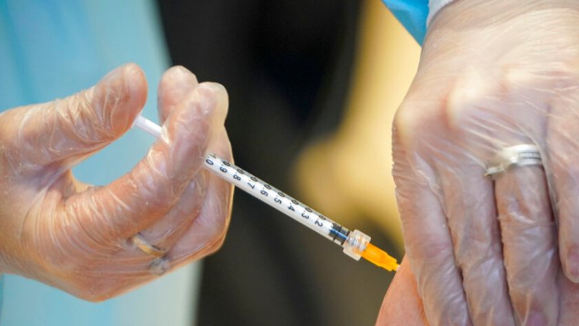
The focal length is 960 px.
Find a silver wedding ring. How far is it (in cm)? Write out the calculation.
Location: (515, 159)
Edge pixels: (485, 170), (539, 150)
Span in the image = √((539 − 485)² + (170 − 150)²) = 58 px
Actual span ≈ 2.1 cm
Distance from the camera = focal length × actual span / span in the image = 960 × 2.1 / 58 = 34.8 cm
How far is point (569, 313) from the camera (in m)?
0.34
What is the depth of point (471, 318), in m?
0.37
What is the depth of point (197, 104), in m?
0.39
